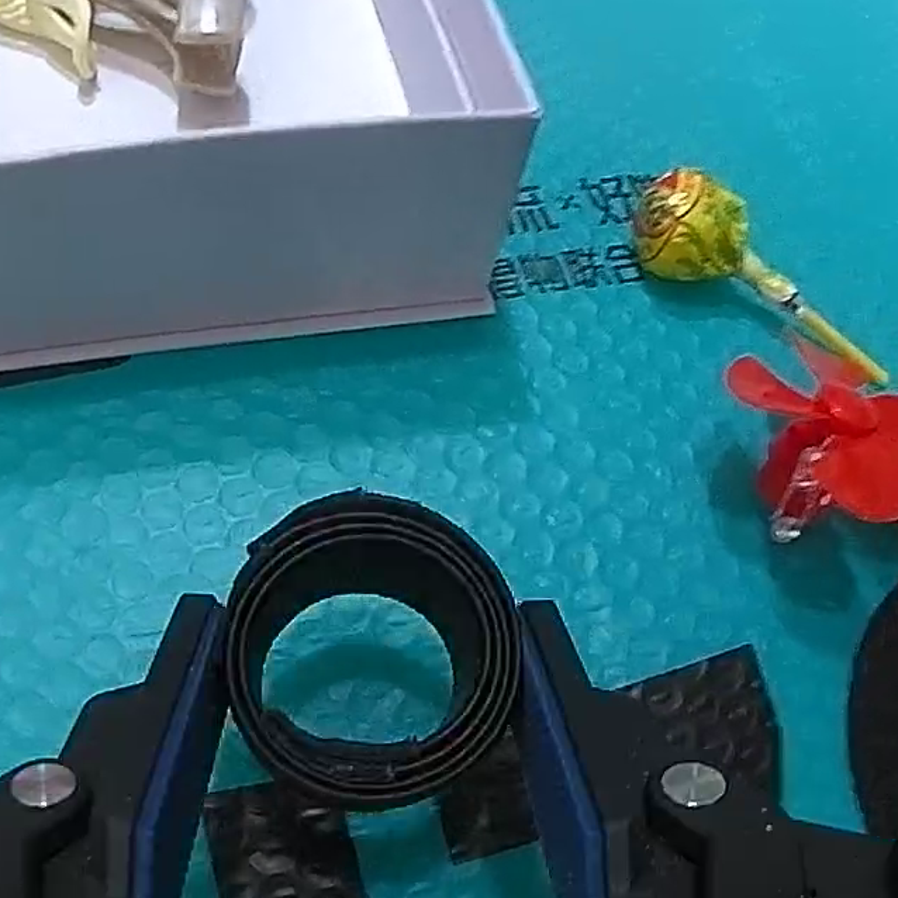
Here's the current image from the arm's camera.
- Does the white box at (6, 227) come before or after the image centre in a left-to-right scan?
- Before.
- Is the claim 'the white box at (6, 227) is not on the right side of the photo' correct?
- Yes.
